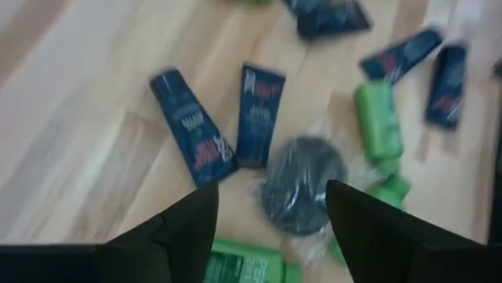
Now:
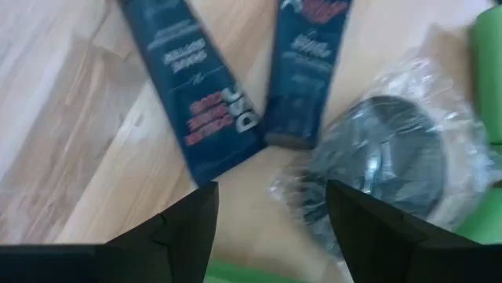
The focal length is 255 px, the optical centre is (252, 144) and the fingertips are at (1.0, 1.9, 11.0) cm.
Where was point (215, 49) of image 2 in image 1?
[208, 117]
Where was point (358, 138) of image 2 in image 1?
[291, 162]
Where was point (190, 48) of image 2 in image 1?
[194, 116]
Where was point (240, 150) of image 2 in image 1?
[224, 170]
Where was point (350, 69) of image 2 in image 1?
[285, 122]
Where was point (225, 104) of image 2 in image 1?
[215, 145]
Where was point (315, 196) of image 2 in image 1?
[271, 196]
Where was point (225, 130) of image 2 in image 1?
[215, 159]
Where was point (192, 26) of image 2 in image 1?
[195, 105]
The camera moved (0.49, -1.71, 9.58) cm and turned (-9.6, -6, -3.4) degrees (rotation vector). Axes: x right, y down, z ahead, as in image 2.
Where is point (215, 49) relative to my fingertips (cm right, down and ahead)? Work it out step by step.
Same point in image 1: (208, 117)
Lens distortion: small
Without the rotation = (208, 117) rotated by (9.6, 6, 3.4) degrees = (237, 71)
Shift in x = 237 - 215 = 22 px
Pixels from centre = 237 - 252 = -15 px
Depth = (focal length * move right - pixels from centre * move ahead) / shift = (255 * 0.49 - (-15) * 9.58) / 22 = (124.95 - (-143.7)) / 22 = 268.65 / 22 = 12.2 cm
Right of the camera = (x - centre x) * depth / focal length = (215 - 252) * 12.2 / 255 = -1.8 cm
Down from the camera = (y - centre y) * depth / focal length = (49 - 144) * 12.2 / 255 = -4.5 cm
Offset = (right, down, depth) - fingertips = (-1.8, -4.5, 12.2) - (1.0, 1.9, 11.0) = (-2.8, -6.4, 1.2) cm
Between the fingers? no
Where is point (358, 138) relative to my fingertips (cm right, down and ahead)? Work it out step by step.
Same point in image 1: (291, 162)
Lens distortion: small
Without the rotation = (291, 162) rotated by (9.6, 6, 3.4) degrees = (319, 122)
Shift in x = 319 - 358 = -39 px
Pixels from centre = 319 - 252 = 67 px
Depth = (focal length * move right - pixels from centre * move ahead) / shift = (255 * 0.49 - 67 * 9.58) / (-39) = (124.95 - 641.86) / (-39) = -516.91 / (-39) = 13.3 cm
Right of the camera = (x - centre x) * depth / focal length = (358 - 252) * 13.3 / 255 = 5.5 cm
Down from the camera = (y - centre y) * depth / focal length = (138 - 144) * 13.3 / 255 = -0.3 cm
Offset = (right, down, depth) - fingertips = (5.5, -0.3, 13.3) - (1.0, 1.9, 11.0) = (4.5, -2.2, 2.3) cm
Between the fingers? no
